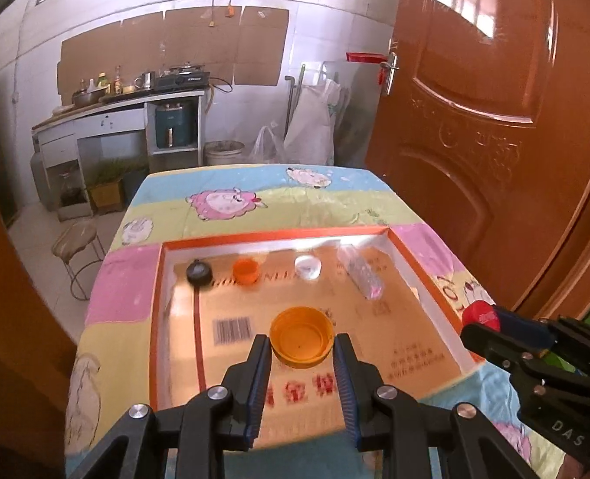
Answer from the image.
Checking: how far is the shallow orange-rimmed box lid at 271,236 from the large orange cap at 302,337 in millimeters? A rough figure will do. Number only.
208
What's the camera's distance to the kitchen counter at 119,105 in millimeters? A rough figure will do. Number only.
1111
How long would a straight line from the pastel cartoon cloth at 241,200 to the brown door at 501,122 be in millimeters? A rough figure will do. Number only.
634
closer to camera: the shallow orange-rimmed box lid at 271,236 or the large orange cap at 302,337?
large orange cap
